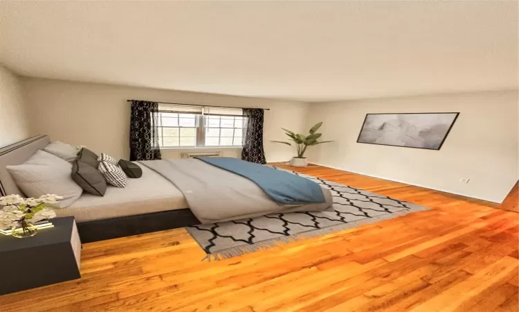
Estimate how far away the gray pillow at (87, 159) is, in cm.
266.3
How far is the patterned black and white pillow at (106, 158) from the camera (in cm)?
272.9
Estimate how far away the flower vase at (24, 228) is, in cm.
155.2
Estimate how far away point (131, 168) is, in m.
2.852
